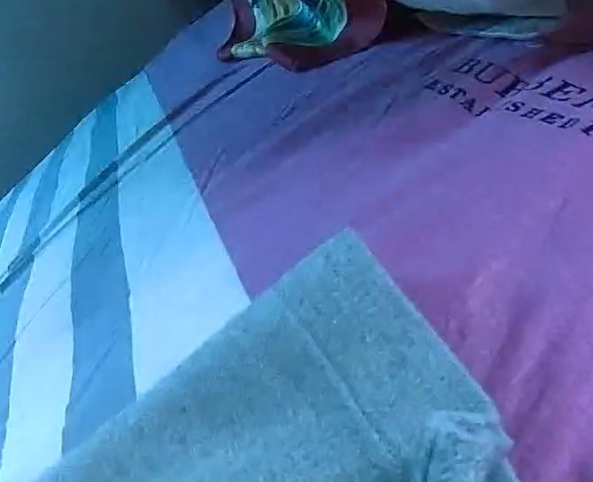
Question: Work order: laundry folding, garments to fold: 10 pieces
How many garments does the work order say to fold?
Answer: 10 pieces

Question: I'd like to know which is nearer the camera: the spot at (98, 401) or the spot at (246, 104).
Answer: The spot at (98, 401)

Question: I want to know how far the printed lettering at (562, 112) is from the camera.
Answer: 25.8 centimeters

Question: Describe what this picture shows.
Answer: A grey piece of fabric lies on a pinkish-purple sheet with white and grey stripes on one side and dark printed letters, with a colorful item near the top edge.

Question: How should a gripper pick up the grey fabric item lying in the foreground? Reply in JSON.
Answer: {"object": "grey fabric item", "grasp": "pinch a folded edge or corner", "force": "gentle but firm", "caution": "lift slowly and avoid catching the sheet underneath"}

Question: How far is the spot at (240, 257) from me, looking through this camera?
Answer: 32.1 centimeters

